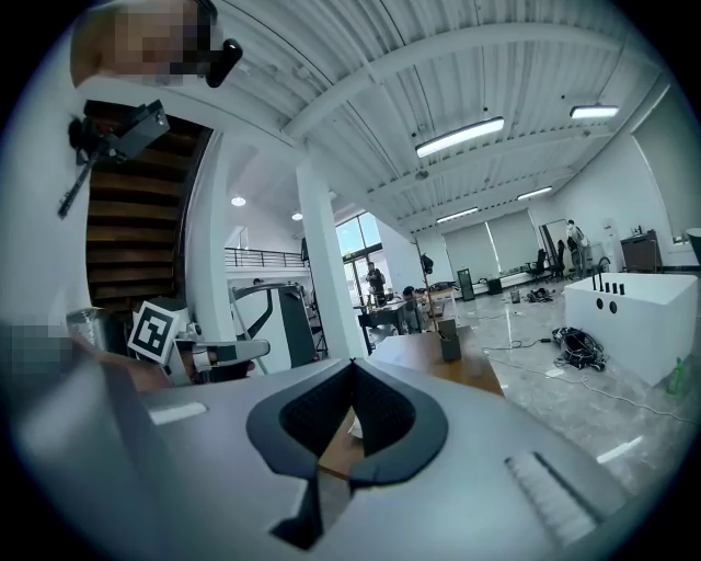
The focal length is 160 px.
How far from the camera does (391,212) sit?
3878 mm

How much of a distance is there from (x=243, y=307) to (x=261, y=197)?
5650mm

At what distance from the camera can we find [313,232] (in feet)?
4.795

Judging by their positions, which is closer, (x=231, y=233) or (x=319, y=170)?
(x=319, y=170)

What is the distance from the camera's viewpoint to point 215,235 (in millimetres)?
844

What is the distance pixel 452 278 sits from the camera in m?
4.755

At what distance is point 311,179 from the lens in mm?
1480

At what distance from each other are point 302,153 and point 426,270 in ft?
7.012

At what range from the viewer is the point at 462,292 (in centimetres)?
460.1

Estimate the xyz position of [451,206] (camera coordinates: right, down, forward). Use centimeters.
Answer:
(255.4, -183.4, 367.9)

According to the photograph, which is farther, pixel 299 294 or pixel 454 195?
pixel 454 195

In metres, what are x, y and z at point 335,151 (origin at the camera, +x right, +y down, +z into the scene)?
(-0.212, -1.616, 1.810)

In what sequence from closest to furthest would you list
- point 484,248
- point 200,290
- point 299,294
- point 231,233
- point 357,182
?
point 200,290 → point 299,294 → point 357,182 → point 484,248 → point 231,233

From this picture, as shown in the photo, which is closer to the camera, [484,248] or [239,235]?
[484,248]

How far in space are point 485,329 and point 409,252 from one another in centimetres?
385.0

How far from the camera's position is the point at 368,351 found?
1808 mm

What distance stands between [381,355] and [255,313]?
3.381 ft

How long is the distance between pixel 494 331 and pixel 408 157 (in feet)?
9.750

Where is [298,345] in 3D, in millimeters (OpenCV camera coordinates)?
(-488, 615, 1399)

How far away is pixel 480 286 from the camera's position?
4.256m

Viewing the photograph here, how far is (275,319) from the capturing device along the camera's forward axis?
1317mm

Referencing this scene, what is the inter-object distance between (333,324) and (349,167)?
2.176 meters

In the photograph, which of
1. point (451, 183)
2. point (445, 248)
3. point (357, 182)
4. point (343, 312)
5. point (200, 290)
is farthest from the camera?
point (445, 248)
